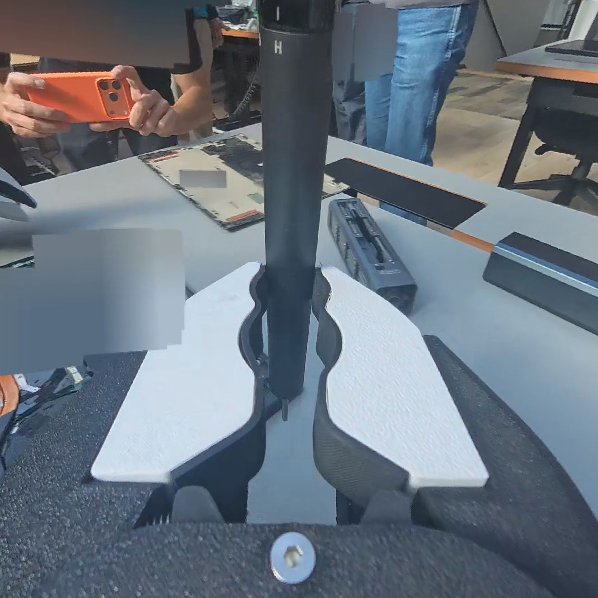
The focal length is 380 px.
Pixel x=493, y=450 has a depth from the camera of 6.9 cm.
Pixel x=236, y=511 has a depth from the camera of 22.1 cm.
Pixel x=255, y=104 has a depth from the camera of 378.9 cm.
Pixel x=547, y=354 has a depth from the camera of 31.5 cm.
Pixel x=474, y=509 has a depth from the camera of 6.0 cm.
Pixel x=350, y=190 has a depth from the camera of 56.1 cm.
